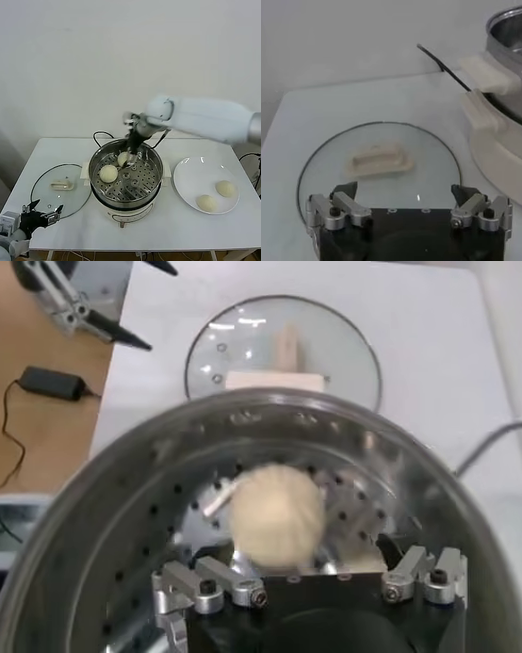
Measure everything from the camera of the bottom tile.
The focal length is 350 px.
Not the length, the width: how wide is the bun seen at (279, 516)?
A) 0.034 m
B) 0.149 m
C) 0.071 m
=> C
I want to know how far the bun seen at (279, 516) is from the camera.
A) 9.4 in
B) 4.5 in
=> A
